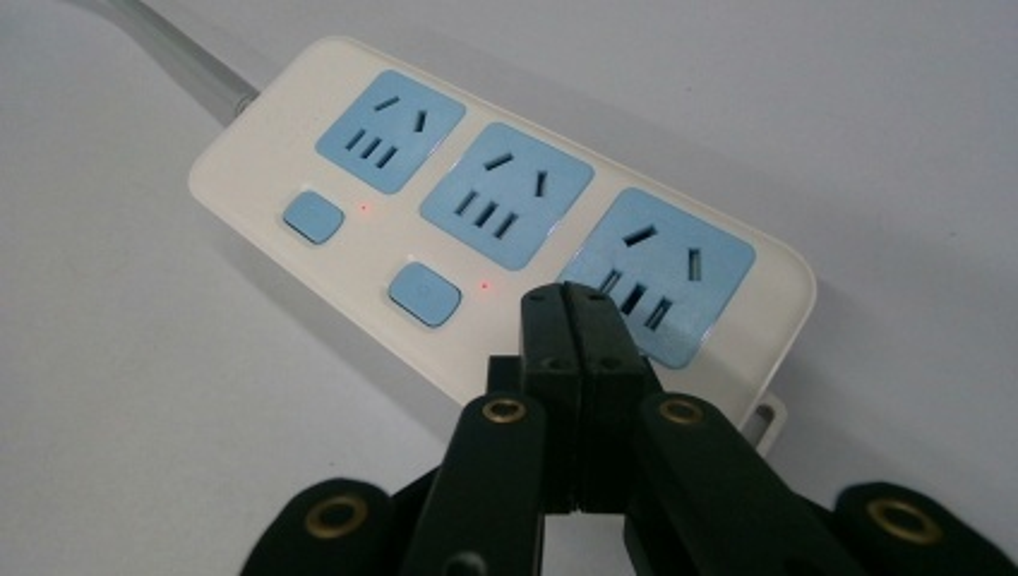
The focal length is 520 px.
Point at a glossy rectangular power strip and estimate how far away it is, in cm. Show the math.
Location: (414, 198)
Edge pixels: (432, 383), (551, 134)
Apparent size = sqrt((551 - 432)^2 + (383 - 134)^2) = 276 px
Actual size: about 7.0 cm
Depth = focal length * actual size / apparent size = 520 * 7.0 / 276 = 13.2 cm
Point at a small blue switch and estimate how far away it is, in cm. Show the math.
Location: (421, 291)
Edge pixels: (410, 313), (437, 277)
Apparent size = sqrt((437 - 410)^2 + (313 - 277)^2) = 45 px
Actual size: about 1.1 cm
Depth = focal length * actual size / apparent size = 520 * 1.1 / 45 = 12.7 cm
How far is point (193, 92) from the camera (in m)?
0.213
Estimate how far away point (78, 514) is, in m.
0.151
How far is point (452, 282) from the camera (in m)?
0.125
